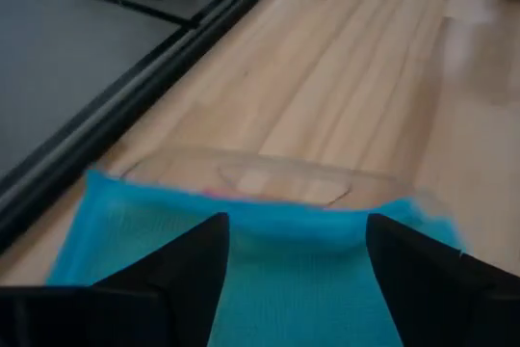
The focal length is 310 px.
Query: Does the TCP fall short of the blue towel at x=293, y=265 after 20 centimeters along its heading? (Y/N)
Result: N
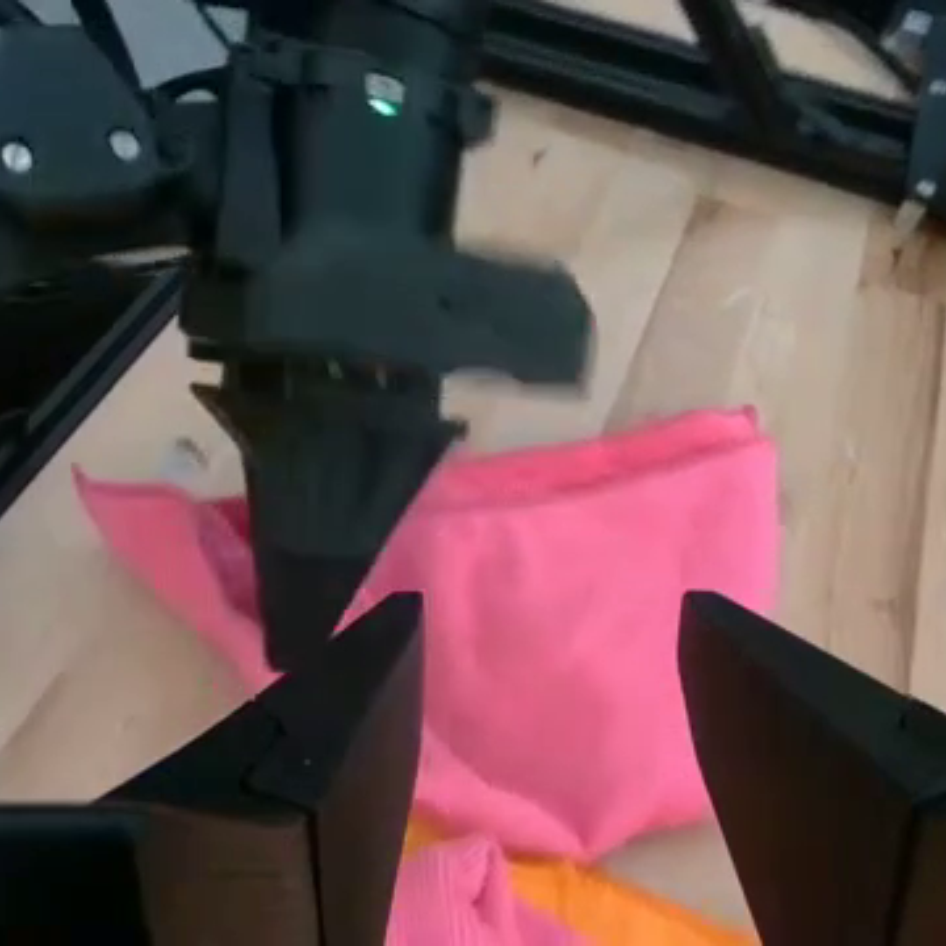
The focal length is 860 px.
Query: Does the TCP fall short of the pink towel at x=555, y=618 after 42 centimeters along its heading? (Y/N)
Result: N
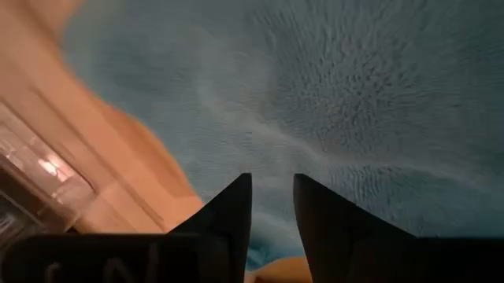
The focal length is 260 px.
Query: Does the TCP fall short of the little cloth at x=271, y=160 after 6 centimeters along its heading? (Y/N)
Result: N
